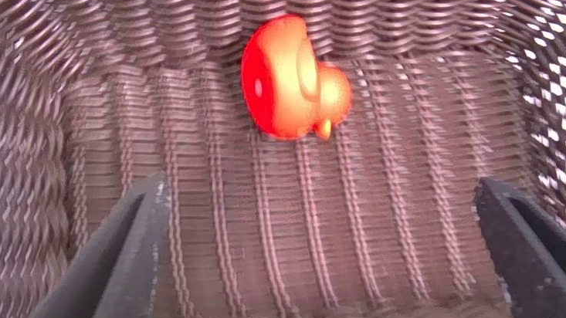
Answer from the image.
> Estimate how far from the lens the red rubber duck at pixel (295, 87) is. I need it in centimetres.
20.8 cm
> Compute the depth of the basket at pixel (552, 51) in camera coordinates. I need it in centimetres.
23.9 cm
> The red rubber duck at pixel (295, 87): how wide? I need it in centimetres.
3.8 cm
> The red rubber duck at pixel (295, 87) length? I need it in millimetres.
56 mm
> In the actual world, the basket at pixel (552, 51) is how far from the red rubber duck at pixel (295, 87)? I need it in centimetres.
13.1 cm
